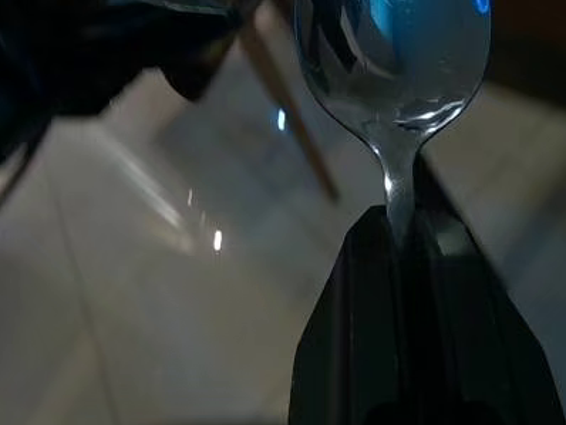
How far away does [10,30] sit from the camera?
0.20m

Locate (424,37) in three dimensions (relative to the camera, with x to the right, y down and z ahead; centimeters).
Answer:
(2.8, -3.5, 11.1)

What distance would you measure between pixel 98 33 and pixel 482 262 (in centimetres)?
16.6

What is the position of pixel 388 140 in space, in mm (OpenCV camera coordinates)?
(21, -15, 114)

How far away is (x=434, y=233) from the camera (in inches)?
3.38

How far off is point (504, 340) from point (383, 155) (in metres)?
0.05

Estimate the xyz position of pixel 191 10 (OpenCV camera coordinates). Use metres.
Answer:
(-0.031, -0.069, 0.197)

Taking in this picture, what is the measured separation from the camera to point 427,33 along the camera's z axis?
0.364ft

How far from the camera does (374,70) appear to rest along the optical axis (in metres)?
0.11

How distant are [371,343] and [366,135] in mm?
56

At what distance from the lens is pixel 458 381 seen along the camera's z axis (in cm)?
6.6

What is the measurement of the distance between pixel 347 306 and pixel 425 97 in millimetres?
54

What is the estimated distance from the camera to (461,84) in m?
0.11

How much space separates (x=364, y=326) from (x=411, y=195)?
38mm

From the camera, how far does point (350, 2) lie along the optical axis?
11.3 centimetres

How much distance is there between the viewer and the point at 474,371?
0.219 feet

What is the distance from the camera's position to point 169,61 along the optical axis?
21.4cm
